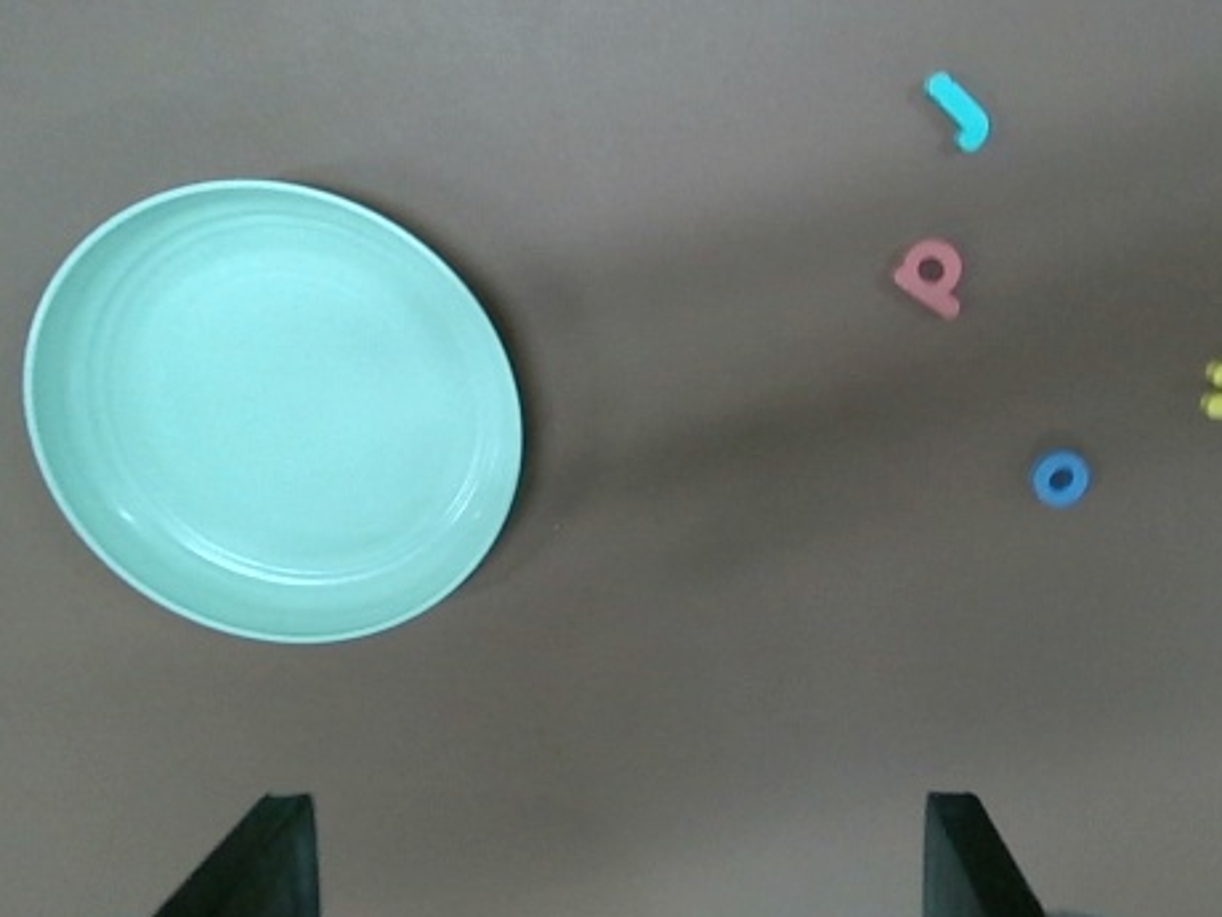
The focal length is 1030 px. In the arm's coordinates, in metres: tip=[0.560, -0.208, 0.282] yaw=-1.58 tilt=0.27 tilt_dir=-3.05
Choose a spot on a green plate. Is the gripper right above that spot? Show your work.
Green plate: pixel (274, 402)
Spot straight below the gripper: (642, 338)
Gap right in the picture: about -0.154 m
Gap up in the picture: about -0.020 m
Picture right, in the arm's axes = (cos(yaw), sin(yaw)) = (cos(-1.58), sin(-1.58)) = (-0.009, -1.000)
Picture up, in the arm's axes = (-sin(yaw), cos(yaw)) = (1.000, -0.009)
Move = gap right * picture right + gap up * picture up = -0.154 * (-0.009, -1.000) + (-0.020) * (1.000, -0.009) = (-0.019, 0.154) m
Target = tip + move = (0.560, -0.208) + (-0.019, 0.154) = (0.541, -0.054) m
Distance to move = sqrt((-0.019)^2 + 0.154^2) = 0.155 m
Lined up (within 0.02 m)? 0.155 >= 0.02, so no
